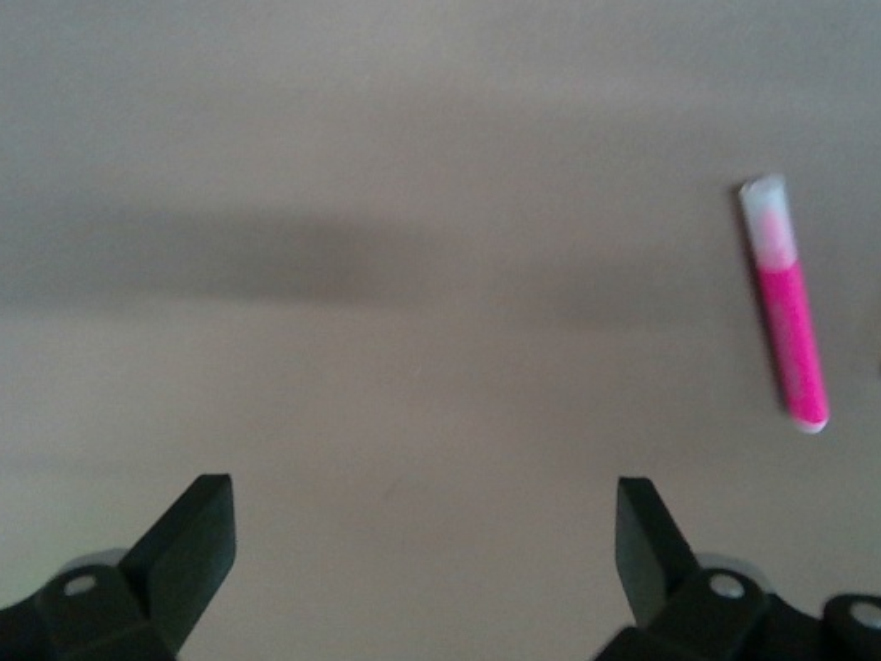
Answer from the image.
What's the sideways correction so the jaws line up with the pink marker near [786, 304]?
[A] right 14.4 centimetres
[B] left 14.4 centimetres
A
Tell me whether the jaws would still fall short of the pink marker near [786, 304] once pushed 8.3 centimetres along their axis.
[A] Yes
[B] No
A
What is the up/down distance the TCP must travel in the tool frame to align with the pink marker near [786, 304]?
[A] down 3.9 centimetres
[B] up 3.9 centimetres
B
